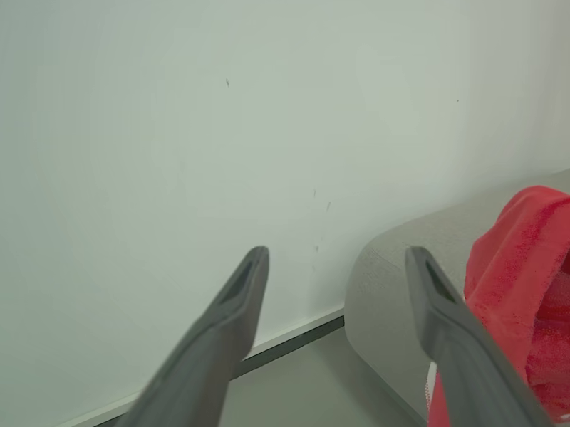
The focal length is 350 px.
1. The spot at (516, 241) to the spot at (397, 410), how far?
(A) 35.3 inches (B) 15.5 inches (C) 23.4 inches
(C)
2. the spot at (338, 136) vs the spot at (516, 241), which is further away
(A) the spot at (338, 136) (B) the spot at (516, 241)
(A)
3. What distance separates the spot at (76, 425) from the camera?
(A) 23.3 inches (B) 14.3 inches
(A)
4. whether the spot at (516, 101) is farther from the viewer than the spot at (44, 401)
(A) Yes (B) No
(A)
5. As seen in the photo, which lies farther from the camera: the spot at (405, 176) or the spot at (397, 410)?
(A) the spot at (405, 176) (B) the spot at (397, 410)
(A)
